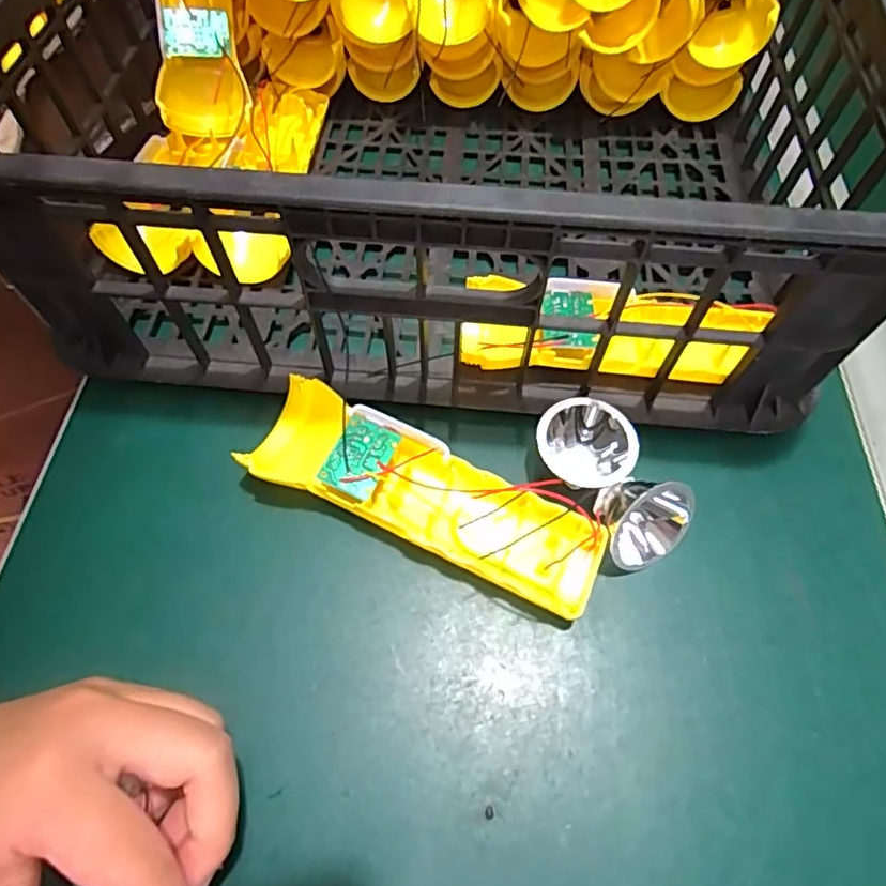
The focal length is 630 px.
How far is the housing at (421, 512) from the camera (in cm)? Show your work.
Opposite edges: (274, 425), (598, 574)
Real size: about 16.1 cm
Size in pixels = sqrt((598 - 274)^2 + (574 - 425)^2) = 357 px
Depth = focal length * real size / size in pixels = 630 * 16.1 / 357 = 28.4 cm
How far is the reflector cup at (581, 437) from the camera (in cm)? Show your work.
Opposite edges: (535, 442), (639, 443)
Real size: about 4.8 cm
Size in pixels = sqrt((639 - 535)^2 + (443 - 442)^2) = 104 px
Depth = focal length * real size / size in pixels = 630 * 4.8 / 104 = 29.1 cm
